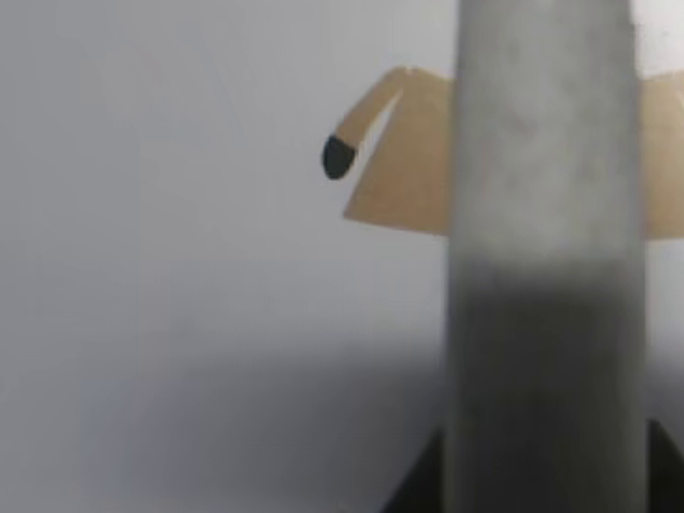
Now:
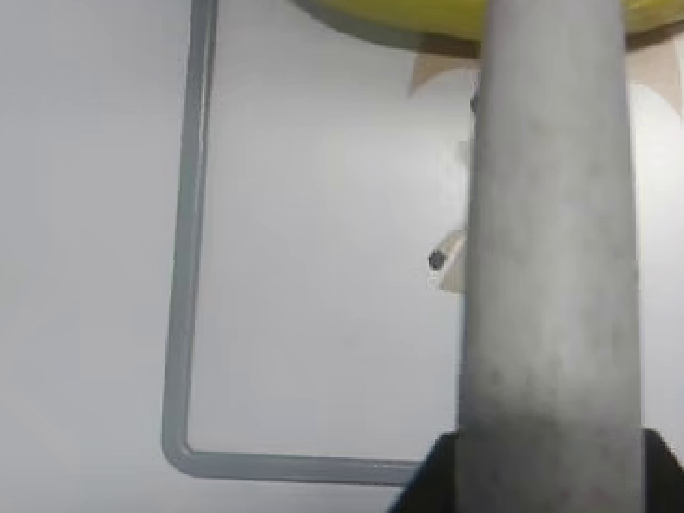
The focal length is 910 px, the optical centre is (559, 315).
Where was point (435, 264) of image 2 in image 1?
[334, 169]
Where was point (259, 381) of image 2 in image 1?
[35, 405]
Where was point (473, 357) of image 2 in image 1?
moved
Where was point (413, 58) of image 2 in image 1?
out of view
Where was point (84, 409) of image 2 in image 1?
out of view
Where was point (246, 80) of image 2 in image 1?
out of view
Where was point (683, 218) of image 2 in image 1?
out of view
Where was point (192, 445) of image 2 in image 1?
out of view
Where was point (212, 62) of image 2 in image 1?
out of view
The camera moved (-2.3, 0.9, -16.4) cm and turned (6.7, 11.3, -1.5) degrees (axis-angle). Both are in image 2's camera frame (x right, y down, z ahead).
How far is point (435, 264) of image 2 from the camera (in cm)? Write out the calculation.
Same point in image 1: (334, 169)
Lens distortion: small
Without the rotation = (334, 169) rotated by (-6.7, -11.3, 1.5) degrees = (138, 262)
Disparity in x = 138 - 435 = -297 px
Pixels from centre = 138 - 559 = -421 px
Depth = (focal length * move right - pixels from centre * move ahead) / disparity = (910 * (-2.3) - (-421) * (-16.4)) / (-297) = (-2093 - 6904.4) / (-297) = -8997.4 / (-297) = 30.3 cm
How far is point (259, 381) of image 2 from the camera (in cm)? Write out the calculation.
Same point in image 1: (35, 405)
Lens distortion: small
Without the rotation = (35, 405) rotated by (-6.7, -11.3, 1.5) degrees = (-257, 518)
Disparity in x = -257 - 259 = -516 px
Pixels from centre = -257 - 559 = -816 px
Depth = (focal length * move right - pixels from centre * move ahead) / disparity = (910 * (-2.3) - (-816) * (-16.4)) / (-516) = (-2093 - 13382.4) / (-516) = -15475.4 / (-516) = 30.0 cm
